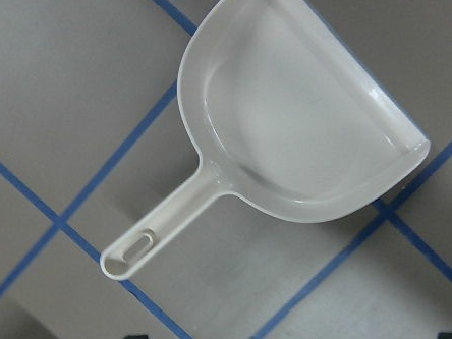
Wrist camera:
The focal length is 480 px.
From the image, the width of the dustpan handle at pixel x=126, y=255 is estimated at 0.030 m.
